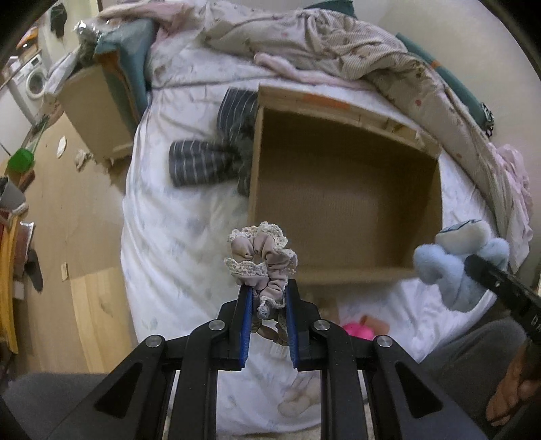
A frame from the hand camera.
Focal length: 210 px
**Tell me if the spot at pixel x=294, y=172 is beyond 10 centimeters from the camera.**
Yes

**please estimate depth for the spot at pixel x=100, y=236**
Roughly 72.8 centimeters.

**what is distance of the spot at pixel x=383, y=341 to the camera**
About 6.4 centimeters.

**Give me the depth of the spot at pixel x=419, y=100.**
46.5 centimeters.

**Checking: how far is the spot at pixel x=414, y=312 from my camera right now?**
28.7 centimeters or so.

